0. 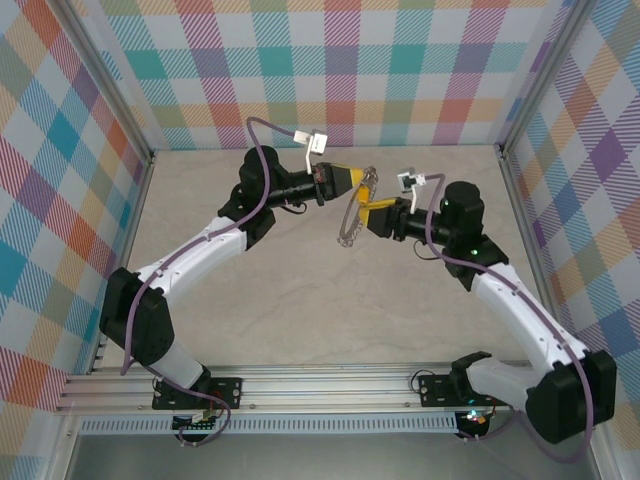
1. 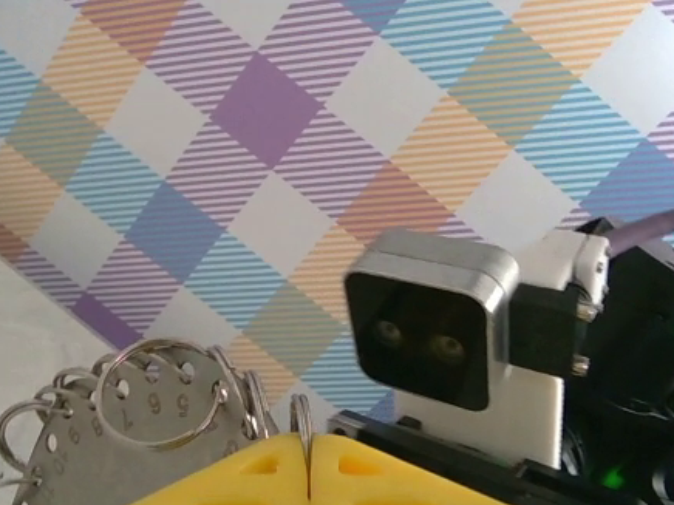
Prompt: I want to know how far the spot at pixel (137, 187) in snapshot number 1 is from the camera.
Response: 67.5cm

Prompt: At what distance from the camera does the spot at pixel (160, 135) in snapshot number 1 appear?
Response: 65.4cm

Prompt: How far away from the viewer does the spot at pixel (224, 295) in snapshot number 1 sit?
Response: 70.1cm

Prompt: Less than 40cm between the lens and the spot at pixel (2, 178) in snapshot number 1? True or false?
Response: false

